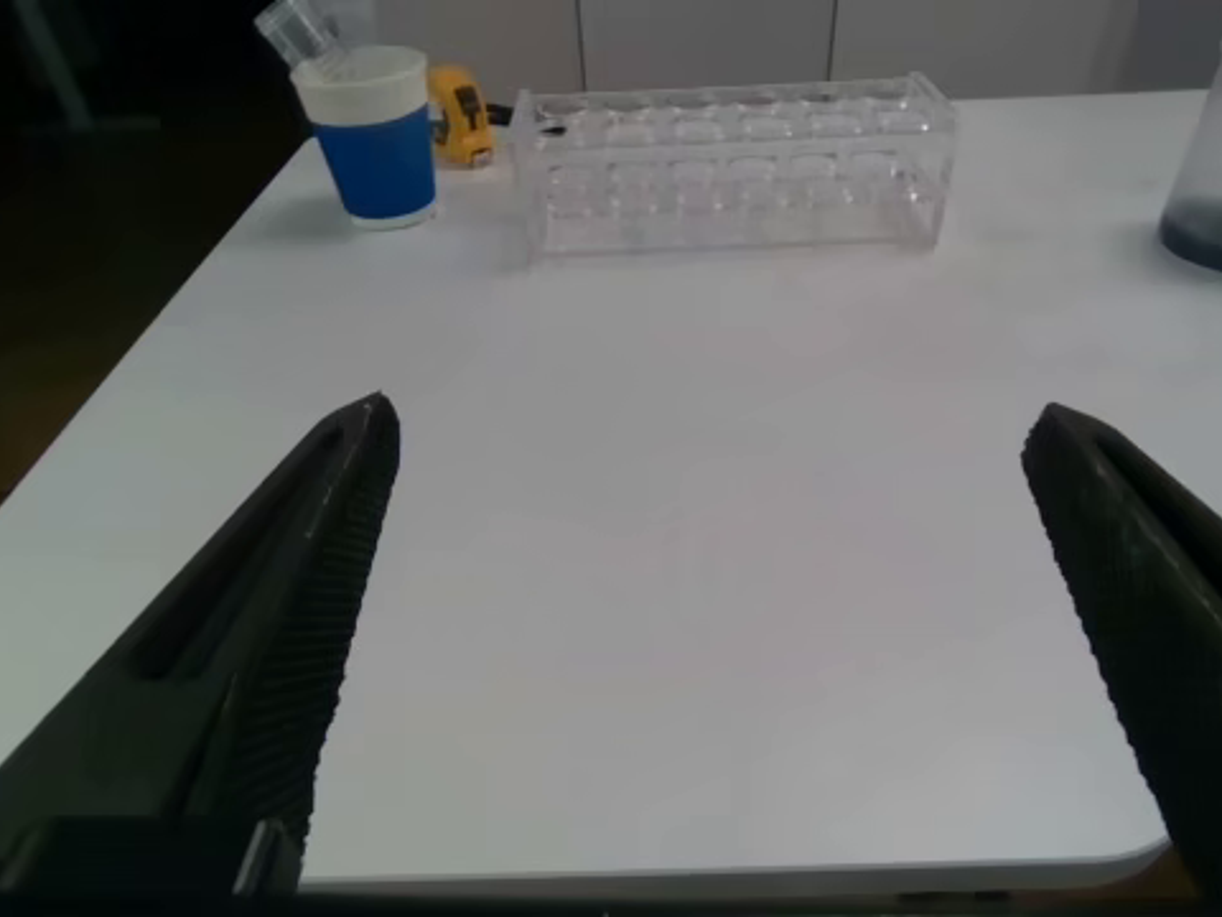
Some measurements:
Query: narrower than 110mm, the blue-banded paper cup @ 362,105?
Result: yes
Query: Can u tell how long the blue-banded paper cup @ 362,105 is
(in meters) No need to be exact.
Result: around 0.11m
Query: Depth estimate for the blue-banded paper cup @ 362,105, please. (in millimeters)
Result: around 463mm
